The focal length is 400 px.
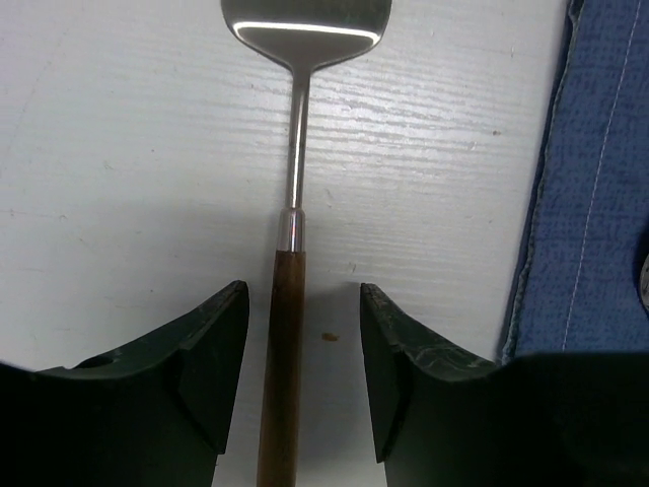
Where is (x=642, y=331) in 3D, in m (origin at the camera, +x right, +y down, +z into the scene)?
(0.131, 0.034, 0.159)

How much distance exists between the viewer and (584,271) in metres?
0.154

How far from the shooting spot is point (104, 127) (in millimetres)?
143

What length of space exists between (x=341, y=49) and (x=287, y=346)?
110 millimetres

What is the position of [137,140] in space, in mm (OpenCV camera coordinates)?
(-65, -39, 144)

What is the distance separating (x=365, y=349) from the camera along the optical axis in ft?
0.417

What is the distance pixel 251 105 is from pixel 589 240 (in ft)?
0.453

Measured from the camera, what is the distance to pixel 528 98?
14.8cm

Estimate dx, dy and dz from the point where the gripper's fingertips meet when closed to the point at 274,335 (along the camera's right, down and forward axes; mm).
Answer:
(-11, 16, 0)

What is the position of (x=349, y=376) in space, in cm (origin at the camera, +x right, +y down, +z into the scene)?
(1.3, 5.2, 16.1)

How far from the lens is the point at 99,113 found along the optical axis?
14.2 cm

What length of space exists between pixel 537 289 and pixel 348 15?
125 mm

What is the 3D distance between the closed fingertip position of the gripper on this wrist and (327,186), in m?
0.041

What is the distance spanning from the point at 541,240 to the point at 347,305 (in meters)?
0.078

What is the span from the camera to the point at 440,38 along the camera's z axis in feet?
0.470

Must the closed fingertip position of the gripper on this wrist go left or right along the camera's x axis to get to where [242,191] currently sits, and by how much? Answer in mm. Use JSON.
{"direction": "left", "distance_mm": 22}

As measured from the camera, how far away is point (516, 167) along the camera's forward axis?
0.151 metres

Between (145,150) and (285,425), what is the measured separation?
0.115 m

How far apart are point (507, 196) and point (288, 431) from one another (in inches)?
4.87

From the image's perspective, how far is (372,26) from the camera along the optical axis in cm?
14.1

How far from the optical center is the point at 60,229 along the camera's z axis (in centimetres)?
14.8

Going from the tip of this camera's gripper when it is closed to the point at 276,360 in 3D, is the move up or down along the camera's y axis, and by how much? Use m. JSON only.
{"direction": "down", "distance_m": 0.026}
